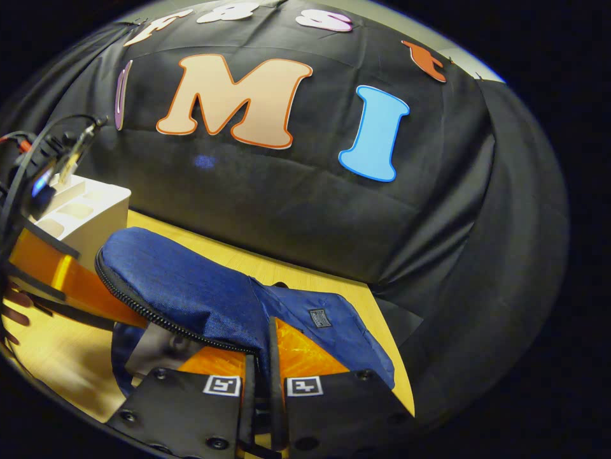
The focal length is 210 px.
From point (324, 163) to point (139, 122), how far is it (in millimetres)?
574

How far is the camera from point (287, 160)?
47.6 cm

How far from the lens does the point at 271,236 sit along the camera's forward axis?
1.841 feet

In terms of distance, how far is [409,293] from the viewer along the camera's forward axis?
0.642 meters

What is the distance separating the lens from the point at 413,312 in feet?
2.182

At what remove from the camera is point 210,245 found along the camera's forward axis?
530mm

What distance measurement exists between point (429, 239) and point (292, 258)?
0.447 m

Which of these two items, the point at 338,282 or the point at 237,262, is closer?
the point at 237,262

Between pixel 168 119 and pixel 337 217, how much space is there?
1.856ft

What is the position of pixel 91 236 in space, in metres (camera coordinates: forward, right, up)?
(0.172, -0.308, -0.008)

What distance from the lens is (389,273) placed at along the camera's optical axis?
24.09 inches

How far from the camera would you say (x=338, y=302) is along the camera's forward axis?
1.252 ft

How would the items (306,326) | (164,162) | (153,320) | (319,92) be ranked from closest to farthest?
(153,320)
(306,326)
(319,92)
(164,162)

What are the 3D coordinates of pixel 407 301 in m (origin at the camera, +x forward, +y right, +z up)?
(0.653, 0.394, -0.292)

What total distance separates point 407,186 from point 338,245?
27.8cm

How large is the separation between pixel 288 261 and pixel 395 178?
40.8 cm

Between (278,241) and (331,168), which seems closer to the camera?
(331,168)

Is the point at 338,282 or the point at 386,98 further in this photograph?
the point at 338,282

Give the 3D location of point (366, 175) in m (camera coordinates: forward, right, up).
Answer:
(0.497, 0.162, 0.156)

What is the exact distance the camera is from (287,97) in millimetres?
402

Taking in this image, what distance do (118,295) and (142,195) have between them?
645 mm

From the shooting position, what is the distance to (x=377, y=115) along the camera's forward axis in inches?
17.10

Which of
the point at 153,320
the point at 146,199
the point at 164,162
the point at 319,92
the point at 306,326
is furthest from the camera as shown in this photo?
the point at 146,199
